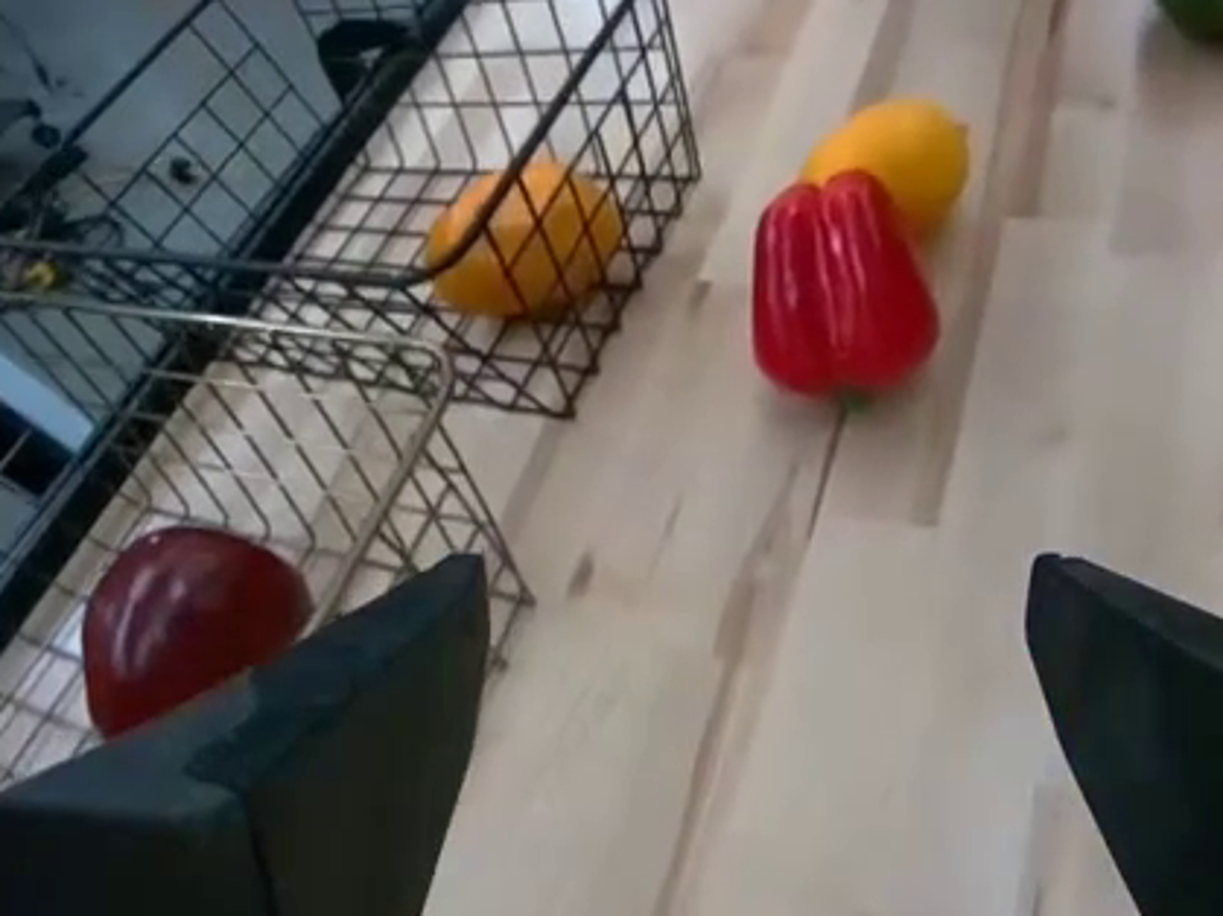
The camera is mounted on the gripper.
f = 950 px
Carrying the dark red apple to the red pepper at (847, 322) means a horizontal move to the right in the frame.
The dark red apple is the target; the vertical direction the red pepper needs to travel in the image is down.
